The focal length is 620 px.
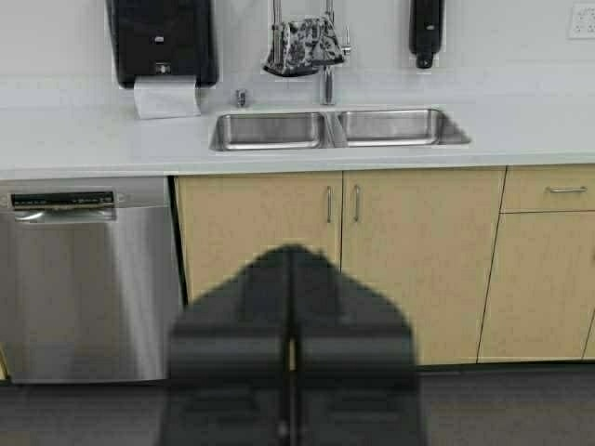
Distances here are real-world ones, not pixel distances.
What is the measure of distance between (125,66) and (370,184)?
2.627 ft

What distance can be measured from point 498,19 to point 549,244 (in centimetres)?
74.0

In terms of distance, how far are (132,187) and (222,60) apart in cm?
60.8

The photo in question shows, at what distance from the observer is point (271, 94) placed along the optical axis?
1996 mm

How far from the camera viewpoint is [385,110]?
6.293 feet

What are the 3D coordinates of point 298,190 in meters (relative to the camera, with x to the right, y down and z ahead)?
(0.001, -0.130, 1.594)

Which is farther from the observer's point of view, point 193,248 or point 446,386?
point 446,386

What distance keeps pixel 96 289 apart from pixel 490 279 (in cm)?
109.6

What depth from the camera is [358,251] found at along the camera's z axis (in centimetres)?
168.9

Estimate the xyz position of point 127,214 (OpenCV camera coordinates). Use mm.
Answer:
(-442, -68, 1600)

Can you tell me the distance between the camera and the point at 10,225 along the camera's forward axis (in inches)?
63.90

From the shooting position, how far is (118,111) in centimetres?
194.1

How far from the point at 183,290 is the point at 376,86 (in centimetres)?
89.0

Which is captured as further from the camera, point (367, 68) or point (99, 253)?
point (367, 68)

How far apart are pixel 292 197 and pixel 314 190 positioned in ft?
0.200

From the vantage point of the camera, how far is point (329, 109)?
1.929 meters

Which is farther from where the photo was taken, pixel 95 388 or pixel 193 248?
pixel 95 388

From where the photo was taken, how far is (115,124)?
1818 mm

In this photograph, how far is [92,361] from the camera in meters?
1.817

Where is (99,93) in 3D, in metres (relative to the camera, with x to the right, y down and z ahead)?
(-0.637, -0.473, 1.983)

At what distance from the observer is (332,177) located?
1581 millimetres
